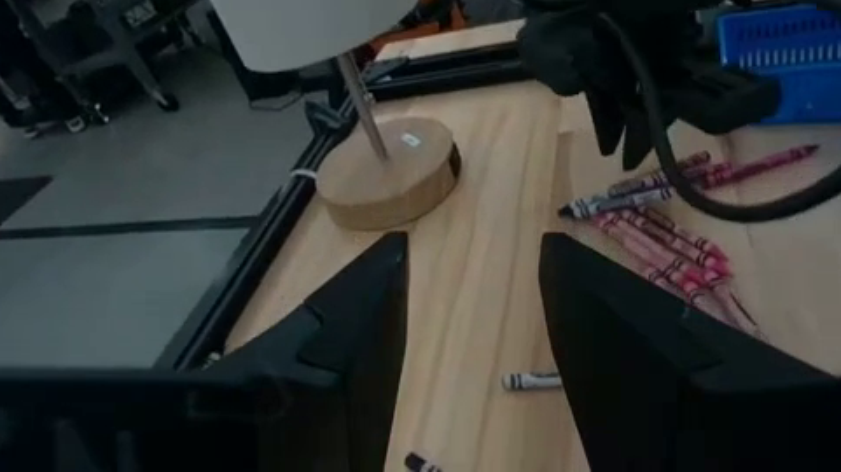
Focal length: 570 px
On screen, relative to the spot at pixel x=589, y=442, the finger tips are higher.
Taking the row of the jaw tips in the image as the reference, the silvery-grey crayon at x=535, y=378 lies below it.
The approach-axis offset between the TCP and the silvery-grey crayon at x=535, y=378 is 180 millimetres.
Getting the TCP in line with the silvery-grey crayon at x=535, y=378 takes 54 millimetres to the right and 184 millimetres down.
